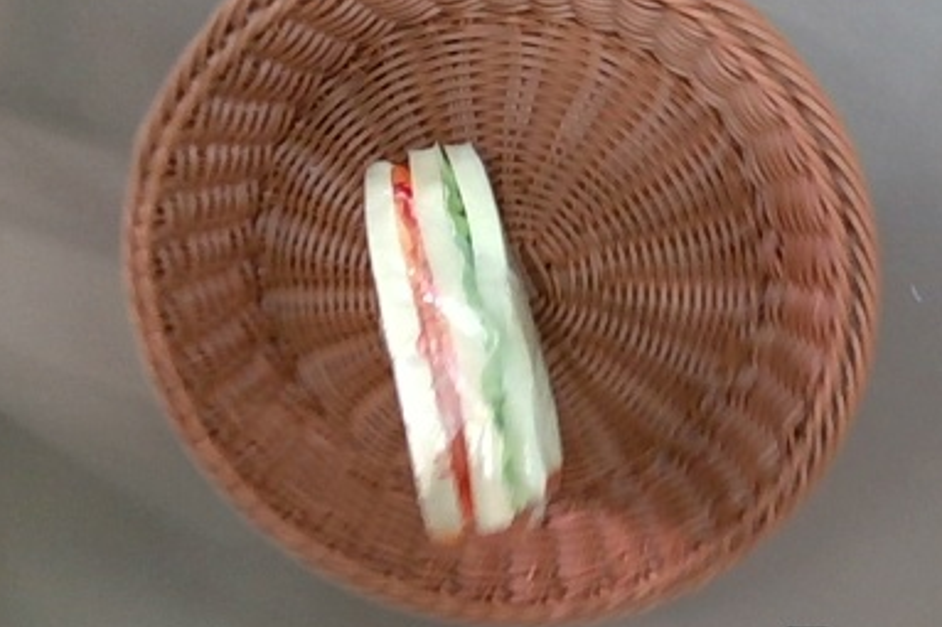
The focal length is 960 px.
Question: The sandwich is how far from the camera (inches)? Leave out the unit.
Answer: 13.5

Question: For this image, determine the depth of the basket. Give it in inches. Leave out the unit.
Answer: 15.6

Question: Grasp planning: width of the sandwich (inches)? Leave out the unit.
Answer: 2.1

